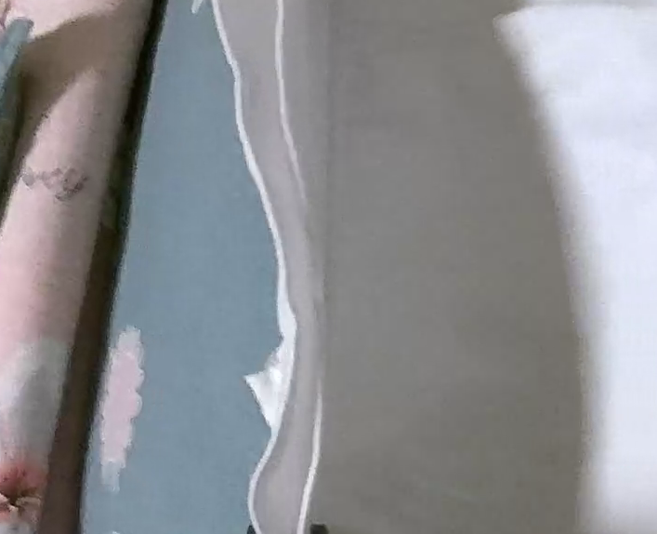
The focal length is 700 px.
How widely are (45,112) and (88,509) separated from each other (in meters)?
0.421

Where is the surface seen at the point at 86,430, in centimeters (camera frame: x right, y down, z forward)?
(-26.0, 17.1, 69.9)

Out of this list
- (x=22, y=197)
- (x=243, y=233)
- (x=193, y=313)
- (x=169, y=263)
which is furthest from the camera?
(x=22, y=197)

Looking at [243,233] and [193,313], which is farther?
[193,313]

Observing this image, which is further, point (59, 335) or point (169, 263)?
point (59, 335)

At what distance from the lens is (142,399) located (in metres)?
0.528

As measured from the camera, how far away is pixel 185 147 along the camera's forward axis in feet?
1.713

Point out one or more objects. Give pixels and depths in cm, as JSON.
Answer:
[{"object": "teal bed sheet", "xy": [182, 236], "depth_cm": 48.9}]

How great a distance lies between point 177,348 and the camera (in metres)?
0.457

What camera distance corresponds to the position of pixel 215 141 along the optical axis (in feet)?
1.479

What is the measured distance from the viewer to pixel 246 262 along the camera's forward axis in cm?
36.8

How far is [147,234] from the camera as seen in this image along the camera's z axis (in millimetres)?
598

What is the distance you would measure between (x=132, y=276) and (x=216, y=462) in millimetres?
311

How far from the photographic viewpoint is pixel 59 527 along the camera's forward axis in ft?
2.228

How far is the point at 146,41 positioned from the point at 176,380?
1.552 ft

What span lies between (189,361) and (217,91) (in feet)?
0.611

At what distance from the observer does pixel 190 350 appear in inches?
17.05

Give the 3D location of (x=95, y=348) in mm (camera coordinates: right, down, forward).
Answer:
(-246, 82, 701)
